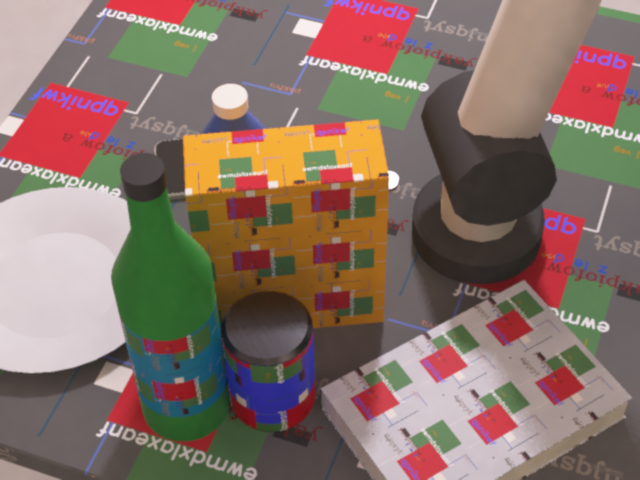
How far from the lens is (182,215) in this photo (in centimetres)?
121.3

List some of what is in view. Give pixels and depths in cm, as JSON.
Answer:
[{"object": "can", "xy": [269, 360], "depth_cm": 97.3}, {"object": "plate", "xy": [59, 278], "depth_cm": 116.1}]

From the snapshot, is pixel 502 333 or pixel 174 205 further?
pixel 174 205

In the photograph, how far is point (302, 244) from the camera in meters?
1.03

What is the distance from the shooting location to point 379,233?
1.03 metres

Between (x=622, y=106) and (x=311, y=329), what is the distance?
0.49 m

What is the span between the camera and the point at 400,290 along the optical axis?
1.15 meters

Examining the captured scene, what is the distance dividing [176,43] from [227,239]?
1.399 ft

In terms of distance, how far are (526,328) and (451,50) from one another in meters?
0.40

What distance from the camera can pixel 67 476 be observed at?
41.46 inches

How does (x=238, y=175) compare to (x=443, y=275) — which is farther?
(x=443, y=275)

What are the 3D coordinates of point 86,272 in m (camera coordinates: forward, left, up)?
(1.165, 0.220, -0.031)

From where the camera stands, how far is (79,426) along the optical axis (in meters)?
1.06

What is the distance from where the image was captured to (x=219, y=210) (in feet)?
3.24

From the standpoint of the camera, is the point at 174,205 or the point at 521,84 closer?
the point at 521,84

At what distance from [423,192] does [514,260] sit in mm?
113

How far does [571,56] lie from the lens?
98.7 cm

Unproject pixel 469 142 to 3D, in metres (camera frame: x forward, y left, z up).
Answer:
(1.047, -0.126, 0.082)
